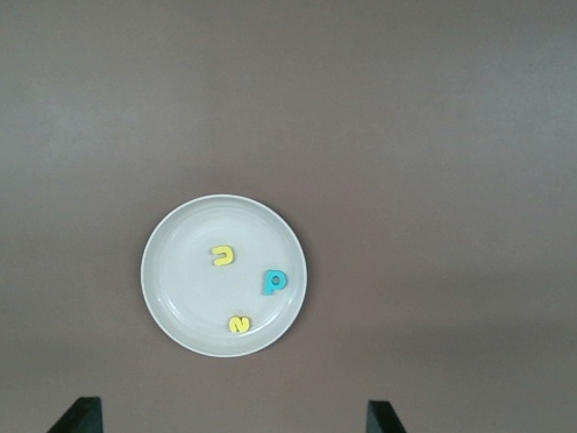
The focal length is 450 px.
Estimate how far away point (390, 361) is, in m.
0.571
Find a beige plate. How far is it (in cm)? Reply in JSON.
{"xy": [185, 292], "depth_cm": 56.0}
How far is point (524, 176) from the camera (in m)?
0.533
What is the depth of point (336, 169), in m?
0.539
